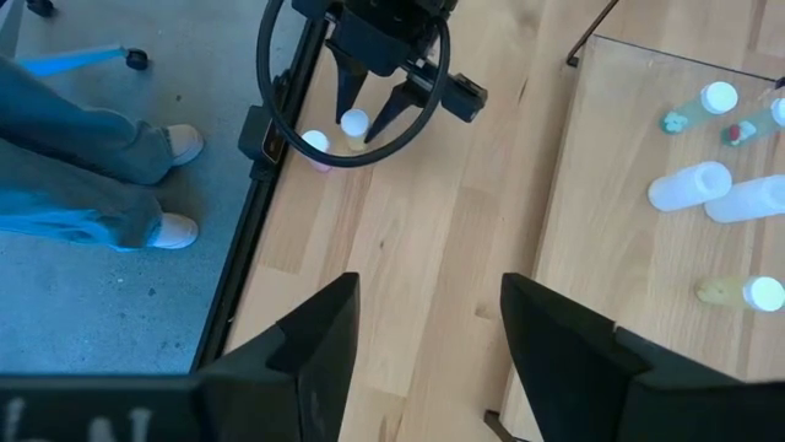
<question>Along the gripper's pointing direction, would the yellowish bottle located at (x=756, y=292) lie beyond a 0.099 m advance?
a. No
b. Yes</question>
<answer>b</answer>
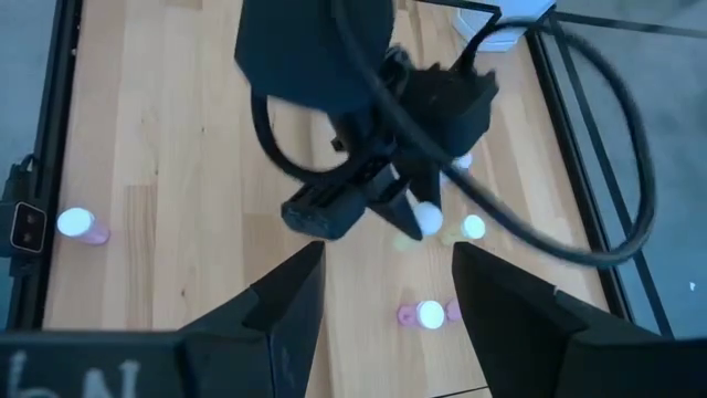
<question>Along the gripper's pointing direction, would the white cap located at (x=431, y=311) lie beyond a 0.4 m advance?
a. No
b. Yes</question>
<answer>a</answer>
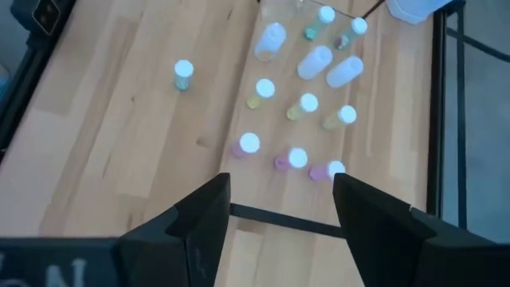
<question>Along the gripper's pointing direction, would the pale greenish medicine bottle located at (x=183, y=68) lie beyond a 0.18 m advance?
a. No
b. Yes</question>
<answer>b</answer>
